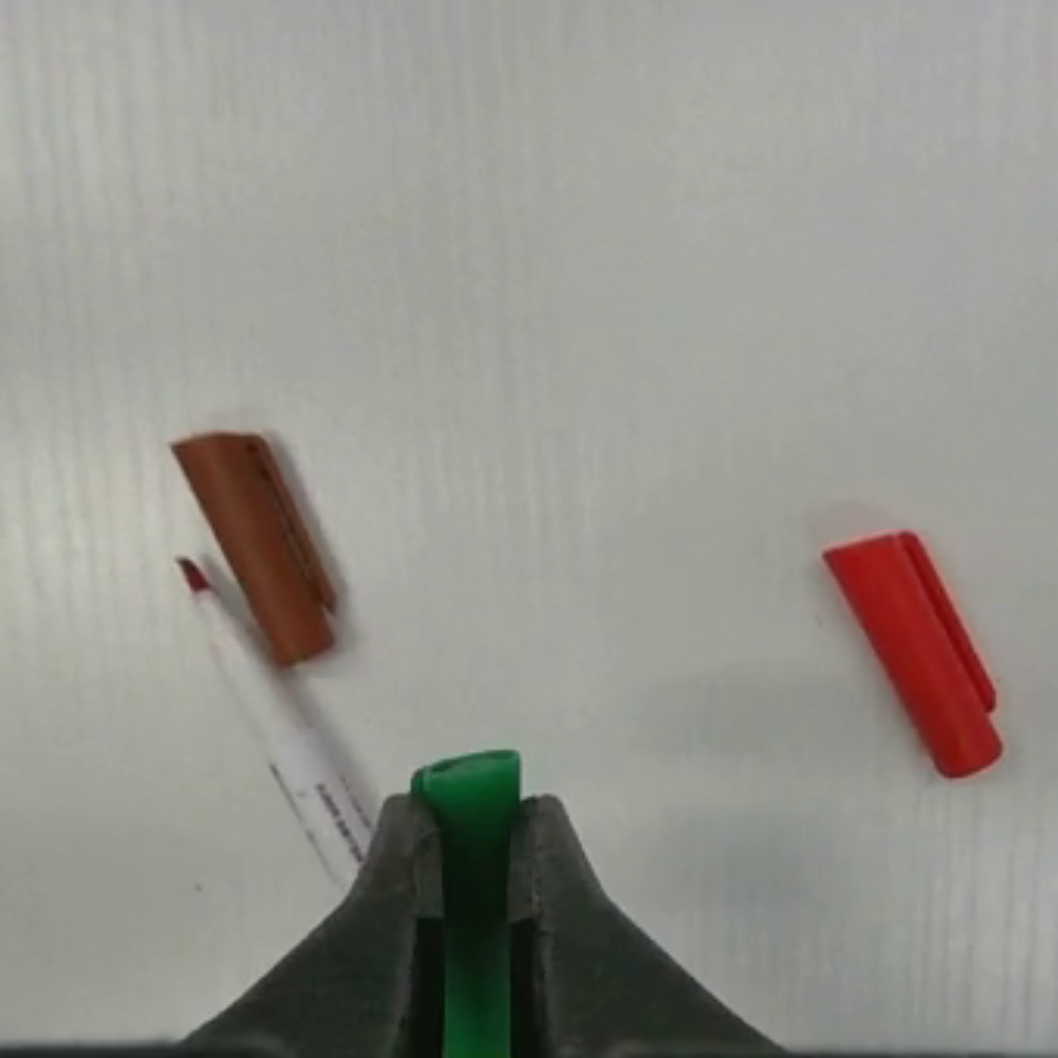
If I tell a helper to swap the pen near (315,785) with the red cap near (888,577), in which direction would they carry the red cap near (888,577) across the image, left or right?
left
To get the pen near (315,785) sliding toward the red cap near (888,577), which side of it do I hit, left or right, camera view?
left
